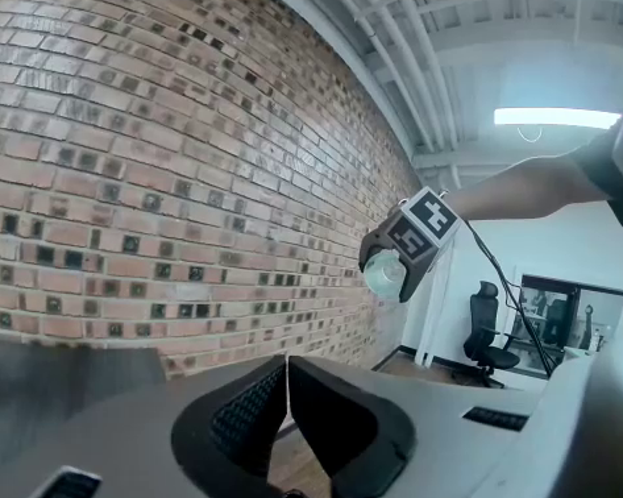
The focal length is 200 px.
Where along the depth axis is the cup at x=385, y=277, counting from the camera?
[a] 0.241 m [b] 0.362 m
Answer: b
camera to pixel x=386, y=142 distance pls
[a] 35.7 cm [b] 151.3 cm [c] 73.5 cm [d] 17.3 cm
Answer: b
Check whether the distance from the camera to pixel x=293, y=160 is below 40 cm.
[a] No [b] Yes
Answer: a
